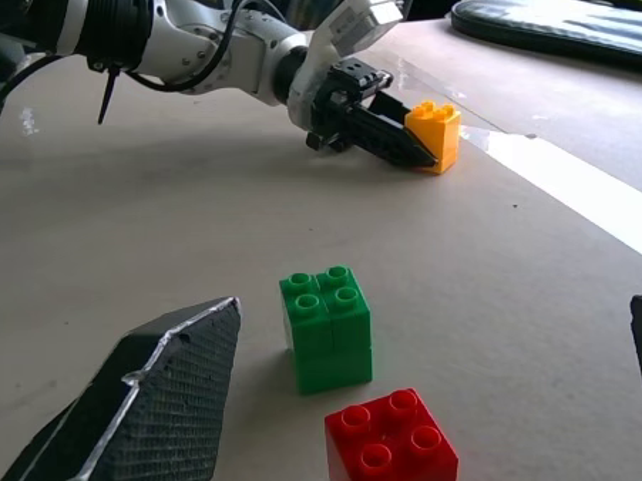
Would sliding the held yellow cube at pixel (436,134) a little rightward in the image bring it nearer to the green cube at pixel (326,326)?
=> no
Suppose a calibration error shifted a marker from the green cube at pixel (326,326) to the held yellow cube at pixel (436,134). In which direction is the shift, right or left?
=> right
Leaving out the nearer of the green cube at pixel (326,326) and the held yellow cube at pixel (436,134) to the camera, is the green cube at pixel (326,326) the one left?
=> no
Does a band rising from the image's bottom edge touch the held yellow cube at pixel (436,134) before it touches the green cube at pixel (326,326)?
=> no
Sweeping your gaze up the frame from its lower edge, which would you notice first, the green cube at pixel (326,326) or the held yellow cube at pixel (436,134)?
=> the green cube
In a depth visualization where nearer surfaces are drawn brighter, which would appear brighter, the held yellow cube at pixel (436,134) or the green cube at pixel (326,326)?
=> the green cube
